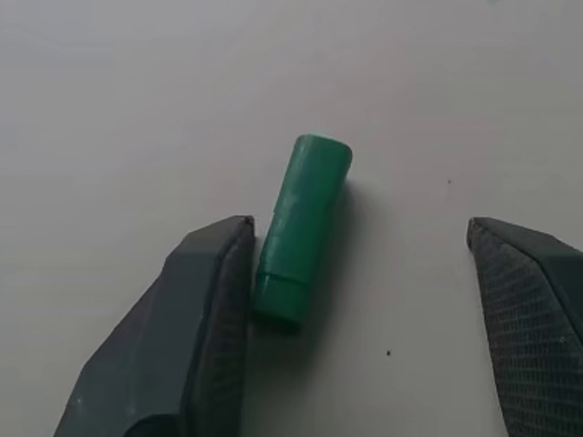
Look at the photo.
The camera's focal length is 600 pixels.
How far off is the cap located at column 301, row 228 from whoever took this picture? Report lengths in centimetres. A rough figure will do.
Roughly 10cm.
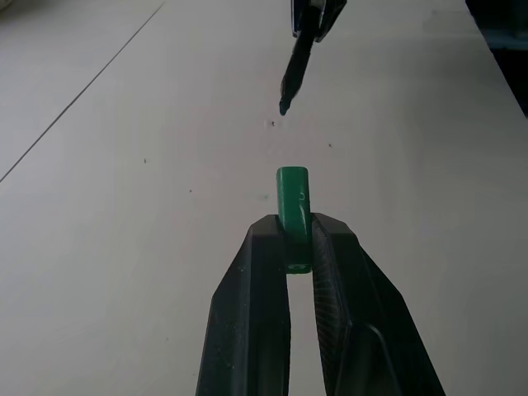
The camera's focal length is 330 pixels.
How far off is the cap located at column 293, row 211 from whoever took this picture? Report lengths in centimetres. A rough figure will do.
Roughly 10cm.
